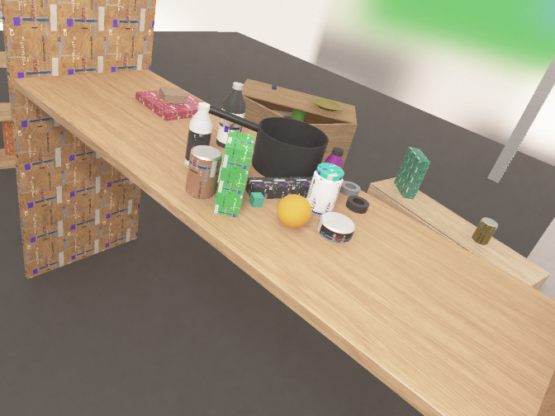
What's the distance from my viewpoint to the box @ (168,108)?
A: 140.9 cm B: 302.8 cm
A
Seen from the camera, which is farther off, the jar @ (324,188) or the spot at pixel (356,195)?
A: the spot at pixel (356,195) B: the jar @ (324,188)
A
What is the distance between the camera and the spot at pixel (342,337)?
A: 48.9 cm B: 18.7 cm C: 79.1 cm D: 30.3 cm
C
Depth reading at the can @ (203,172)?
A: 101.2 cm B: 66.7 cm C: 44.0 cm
A
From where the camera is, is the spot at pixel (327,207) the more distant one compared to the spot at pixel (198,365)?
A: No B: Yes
A
